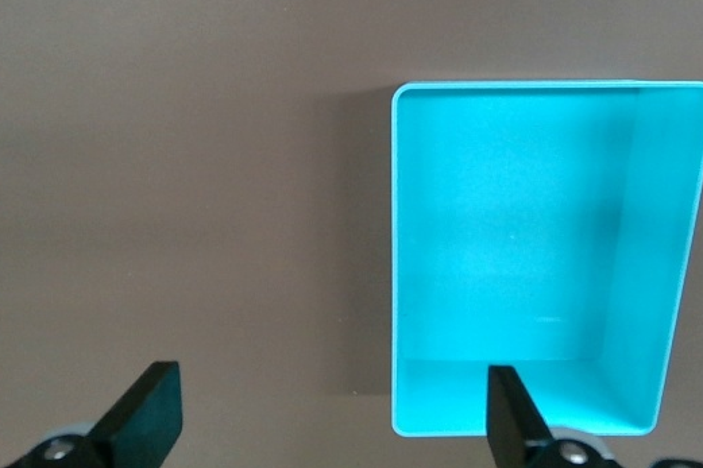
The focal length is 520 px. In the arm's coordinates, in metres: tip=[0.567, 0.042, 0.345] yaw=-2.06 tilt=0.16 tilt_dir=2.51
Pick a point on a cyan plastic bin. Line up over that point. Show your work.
Cyan plastic bin: at (545, 201)
Spot straight below the gripper: (366, 148)
Error right in the picture ≈ 0.176 m
Error up in the picture ≈ -0.055 m
Picture right, in the arm's axes = (cos(yaw), sin(yaw)) = (cos(-2.06), sin(-2.06)) = (-0.470, -0.883)
Picture up, in the arm's axes = (-sin(yaw), cos(yaw)) = (0.883, -0.470)
Move = error right * picture right + error up * picture up = 0.176 * (-0.470, -0.883) + (-0.055) * (0.883, -0.470) = (-0.131, -0.130) m
Goal = tip + move = (0.567, 0.042) + (-0.131, -0.130) = (0.436, -0.088) m
Length of the move = sqrt((-0.131)^2 + (-0.130)^2) = 0.185 m
Already lined up (within 0.02 m)? 0.185 >= 0.02, so no
